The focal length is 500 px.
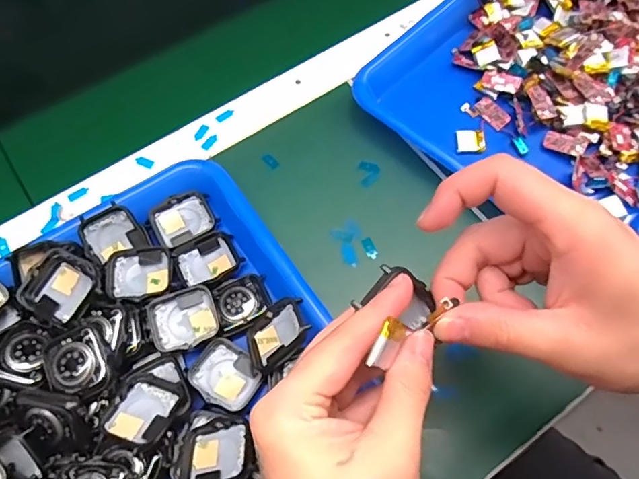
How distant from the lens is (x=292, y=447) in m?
0.194

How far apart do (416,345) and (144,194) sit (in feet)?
0.761

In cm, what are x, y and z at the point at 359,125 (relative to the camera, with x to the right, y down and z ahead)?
(3.4, -9.6, 41.6)

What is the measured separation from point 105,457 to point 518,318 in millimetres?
235

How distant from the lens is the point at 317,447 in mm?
195

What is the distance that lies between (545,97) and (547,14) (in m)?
0.104

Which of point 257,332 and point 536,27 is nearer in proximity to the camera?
point 257,332

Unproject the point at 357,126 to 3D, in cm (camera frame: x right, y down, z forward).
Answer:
(3.2, -9.5, 41.6)

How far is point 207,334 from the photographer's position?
32.0 centimetres

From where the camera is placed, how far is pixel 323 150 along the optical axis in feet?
1.361

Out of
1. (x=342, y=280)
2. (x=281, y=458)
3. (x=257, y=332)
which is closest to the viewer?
(x=281, y=458)

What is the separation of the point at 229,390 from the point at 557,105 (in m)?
0.327

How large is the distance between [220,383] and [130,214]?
134mm

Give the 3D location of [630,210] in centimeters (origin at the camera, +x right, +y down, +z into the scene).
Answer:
(22.8, -2.1, 36.3)

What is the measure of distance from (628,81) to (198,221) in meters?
0.355

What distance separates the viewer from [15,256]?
32.6 cm

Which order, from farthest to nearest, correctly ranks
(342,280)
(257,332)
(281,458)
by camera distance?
(342,280), (257,332), (281,458)

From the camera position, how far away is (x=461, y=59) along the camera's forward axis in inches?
16.82

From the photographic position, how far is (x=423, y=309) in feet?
0.836

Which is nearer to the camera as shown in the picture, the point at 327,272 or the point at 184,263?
the point at 184,263

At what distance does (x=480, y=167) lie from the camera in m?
0.214

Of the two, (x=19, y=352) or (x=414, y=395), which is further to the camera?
(x=19, y=352)

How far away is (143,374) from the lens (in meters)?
0.308
